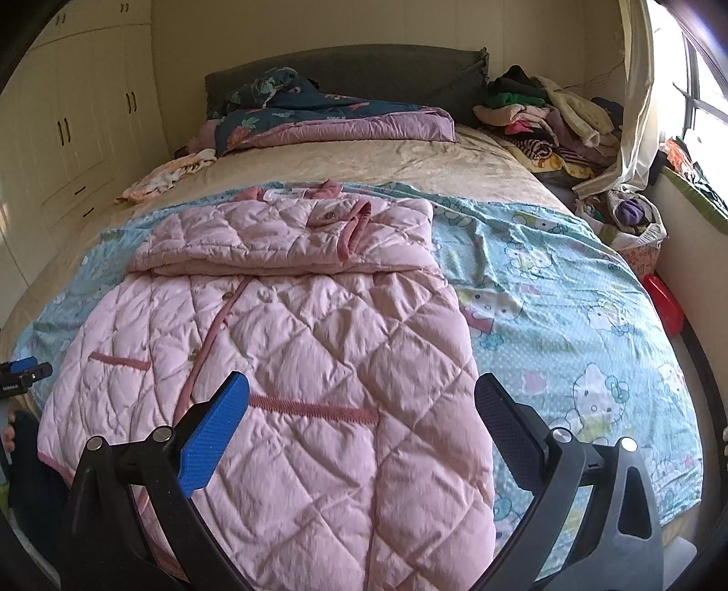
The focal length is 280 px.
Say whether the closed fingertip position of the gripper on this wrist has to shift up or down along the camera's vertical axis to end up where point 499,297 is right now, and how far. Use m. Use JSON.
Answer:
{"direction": "up", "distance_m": 0.038}

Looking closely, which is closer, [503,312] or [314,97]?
[503,312]

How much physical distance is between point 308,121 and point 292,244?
1.088 m

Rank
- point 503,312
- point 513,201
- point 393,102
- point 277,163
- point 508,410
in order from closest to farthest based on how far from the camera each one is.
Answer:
point 508,410 → point 503,312 → point 513,201 → point 277,163 → point 393,102

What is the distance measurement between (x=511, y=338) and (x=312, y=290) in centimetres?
23.1

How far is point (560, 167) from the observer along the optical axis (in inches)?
45.30

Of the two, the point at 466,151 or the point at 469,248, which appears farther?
the point at 466,151

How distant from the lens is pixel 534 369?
244 mm

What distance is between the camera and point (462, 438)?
0.590 feet

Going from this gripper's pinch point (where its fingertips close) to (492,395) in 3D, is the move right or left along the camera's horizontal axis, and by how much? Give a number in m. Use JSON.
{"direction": "right", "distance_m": 0.047}

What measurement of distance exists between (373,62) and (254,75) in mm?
889

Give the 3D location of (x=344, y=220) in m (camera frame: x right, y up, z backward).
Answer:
(-0.024, 0.106, -0.373)

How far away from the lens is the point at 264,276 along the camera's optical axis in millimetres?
355

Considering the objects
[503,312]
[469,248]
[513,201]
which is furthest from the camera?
[513,201]

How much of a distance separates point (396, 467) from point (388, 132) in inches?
49.35

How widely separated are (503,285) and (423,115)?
3.622 ft

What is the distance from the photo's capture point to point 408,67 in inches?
55.70

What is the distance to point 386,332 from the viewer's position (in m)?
0.262

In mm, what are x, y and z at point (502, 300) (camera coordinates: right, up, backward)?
(177, -4, -322)

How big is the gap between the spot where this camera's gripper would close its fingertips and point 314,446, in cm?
9.8

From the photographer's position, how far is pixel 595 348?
254mm

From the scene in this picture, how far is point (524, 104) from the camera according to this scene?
109.9 centimetres

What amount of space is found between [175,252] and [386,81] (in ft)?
6.158

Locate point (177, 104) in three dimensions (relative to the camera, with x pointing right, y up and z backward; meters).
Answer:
(-1.782, 1.867, -1.756)

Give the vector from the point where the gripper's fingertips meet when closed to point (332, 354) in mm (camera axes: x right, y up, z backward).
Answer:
(-28, -15, -118)

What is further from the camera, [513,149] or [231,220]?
[513,149]

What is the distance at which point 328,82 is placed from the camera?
59.84 inches
